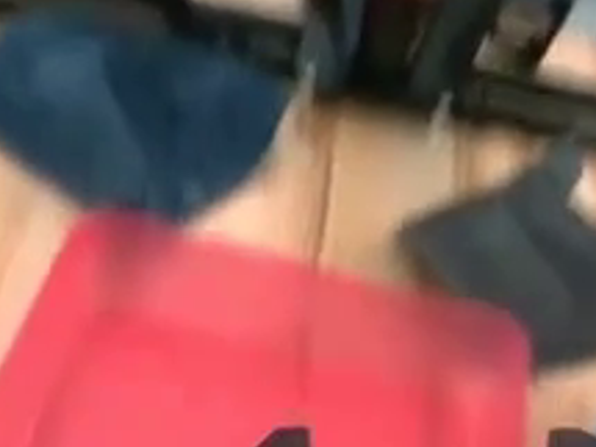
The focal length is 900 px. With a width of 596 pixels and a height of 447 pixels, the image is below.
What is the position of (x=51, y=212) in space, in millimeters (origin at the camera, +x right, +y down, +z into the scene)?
(-157, -6, 590)

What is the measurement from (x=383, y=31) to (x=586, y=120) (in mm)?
194

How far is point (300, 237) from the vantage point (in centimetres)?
61.5

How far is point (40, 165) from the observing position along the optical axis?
0.61 metres

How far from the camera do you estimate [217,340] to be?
1.766 ft

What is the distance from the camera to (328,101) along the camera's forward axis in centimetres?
72.7

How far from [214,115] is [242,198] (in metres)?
0.06

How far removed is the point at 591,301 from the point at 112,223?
306 millimetres

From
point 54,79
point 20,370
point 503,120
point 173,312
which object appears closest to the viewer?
point 20,370

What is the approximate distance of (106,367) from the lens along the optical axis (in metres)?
0.51

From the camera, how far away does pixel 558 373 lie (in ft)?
1.88

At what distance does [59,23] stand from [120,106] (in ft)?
0.32

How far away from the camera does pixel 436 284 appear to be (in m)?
0.61

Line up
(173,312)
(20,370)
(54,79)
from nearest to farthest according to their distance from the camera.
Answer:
(20,370) < (173,312) < (54,79)

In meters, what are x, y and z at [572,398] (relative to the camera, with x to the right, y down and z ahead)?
(0.177, 0.113, 0.560)

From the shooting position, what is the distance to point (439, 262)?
1.956 feet

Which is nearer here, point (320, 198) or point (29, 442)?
point (29, 442)

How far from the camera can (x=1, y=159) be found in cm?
61.4

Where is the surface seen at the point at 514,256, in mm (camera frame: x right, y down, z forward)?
(142, 22, 580)

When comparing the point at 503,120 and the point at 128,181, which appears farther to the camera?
the point at 503,120

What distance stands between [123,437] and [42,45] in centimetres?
28.8

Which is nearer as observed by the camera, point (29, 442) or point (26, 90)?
point (29, 442)

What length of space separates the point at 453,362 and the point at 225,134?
9.08 inches
